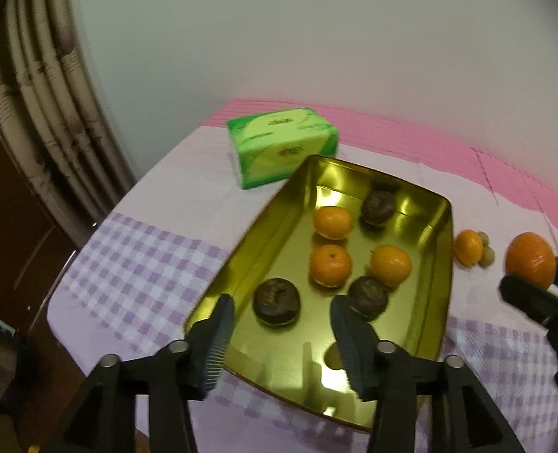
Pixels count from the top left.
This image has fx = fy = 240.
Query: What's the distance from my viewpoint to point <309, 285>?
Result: 0.220 meters
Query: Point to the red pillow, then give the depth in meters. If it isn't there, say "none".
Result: none
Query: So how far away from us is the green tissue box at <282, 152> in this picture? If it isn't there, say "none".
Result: 0.284 meters
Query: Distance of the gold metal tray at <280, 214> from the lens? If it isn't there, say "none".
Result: 0.250 meters
